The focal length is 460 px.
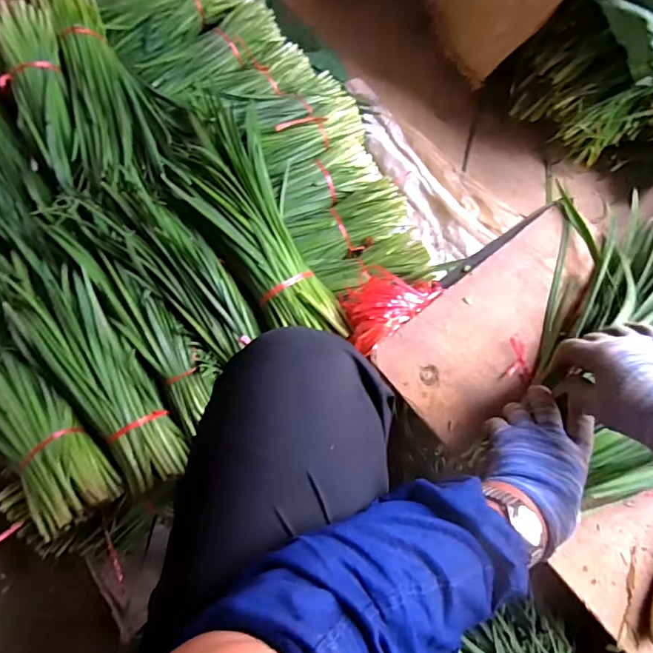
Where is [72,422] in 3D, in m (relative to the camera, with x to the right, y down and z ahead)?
(-0.327, 0.123, 0.579)

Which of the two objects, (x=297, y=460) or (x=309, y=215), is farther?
(x=309, y=215)

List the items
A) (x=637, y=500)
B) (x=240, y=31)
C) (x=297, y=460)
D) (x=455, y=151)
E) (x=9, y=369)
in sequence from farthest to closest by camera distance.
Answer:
1. (x=455, y=151)
2. (x=240, y=31)
3. (x=9, y=369)
4. (x=637, y=500)
5. (x=297, y=460)

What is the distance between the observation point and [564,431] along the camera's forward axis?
1.469 feet

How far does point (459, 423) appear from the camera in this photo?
53.7 centimetres

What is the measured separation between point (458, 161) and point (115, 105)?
63.6 cm

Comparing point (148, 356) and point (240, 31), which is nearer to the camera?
point (148, 356)

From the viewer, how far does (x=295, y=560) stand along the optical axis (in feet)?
0.87

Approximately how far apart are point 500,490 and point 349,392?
17.0 cm

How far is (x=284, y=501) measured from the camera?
30.3 centimetres

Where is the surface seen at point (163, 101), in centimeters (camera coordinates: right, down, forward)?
(-26.0, -35.8, 71.7)

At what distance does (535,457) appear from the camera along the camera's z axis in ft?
1.42

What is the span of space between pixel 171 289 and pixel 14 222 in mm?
265

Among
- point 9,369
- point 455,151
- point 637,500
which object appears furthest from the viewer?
point 455,151

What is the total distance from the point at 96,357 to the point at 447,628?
19.65 inches

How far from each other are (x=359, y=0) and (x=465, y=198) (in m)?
0.60

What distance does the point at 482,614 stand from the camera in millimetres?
315

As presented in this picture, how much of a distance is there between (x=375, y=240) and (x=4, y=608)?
80.4 centimetres

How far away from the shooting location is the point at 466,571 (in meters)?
0.31

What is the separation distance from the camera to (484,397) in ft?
1.79

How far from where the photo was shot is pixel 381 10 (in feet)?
3.59

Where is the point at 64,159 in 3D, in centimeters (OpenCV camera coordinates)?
(-39.2, -24.9, 66.7)

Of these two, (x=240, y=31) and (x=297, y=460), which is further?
(x=240, y=31)
